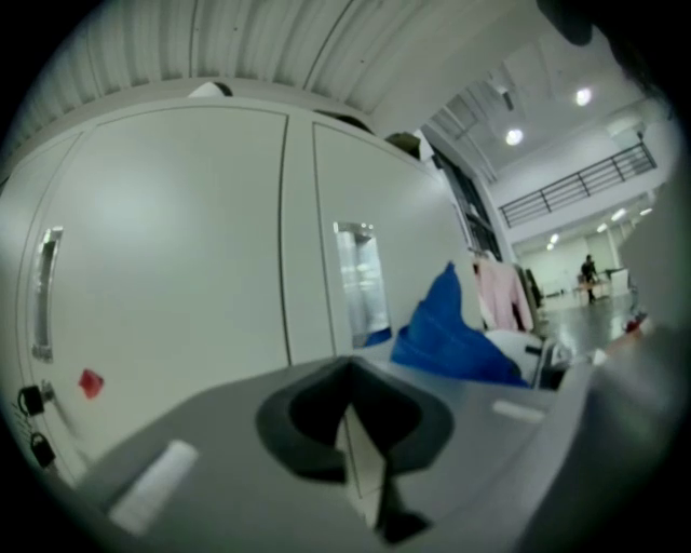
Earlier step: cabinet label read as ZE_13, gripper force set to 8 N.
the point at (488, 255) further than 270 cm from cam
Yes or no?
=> No.
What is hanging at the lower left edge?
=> Black padlocks are hanging there.
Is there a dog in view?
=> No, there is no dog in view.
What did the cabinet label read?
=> ZE_13
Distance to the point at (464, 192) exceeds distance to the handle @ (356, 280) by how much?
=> 300.9 cm.
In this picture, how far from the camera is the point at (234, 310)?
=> 8.6 cm.
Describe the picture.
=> A fisheye view from a gripper shows pale metal cabinet doors close by, with blue fabric, hanging clothes and a person in a large bright room to the right.
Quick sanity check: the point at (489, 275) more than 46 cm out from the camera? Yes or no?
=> Yes.
